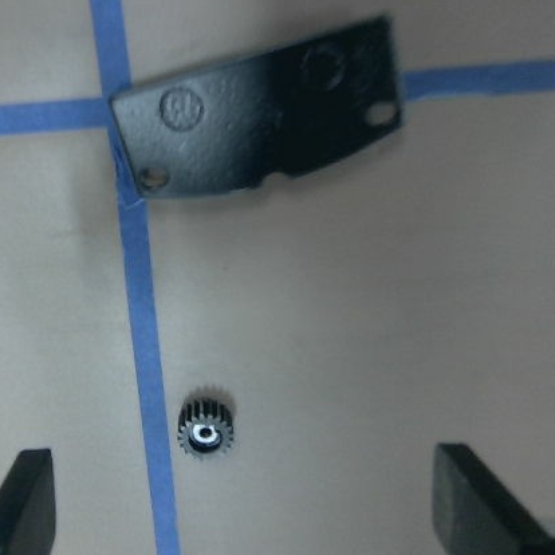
To be in line with the small black bearing gear, the fingertips should slide 0.6 cm left.
The along-axis distance from the fingertips to the small black bearing gear works out to 9.3 cm.
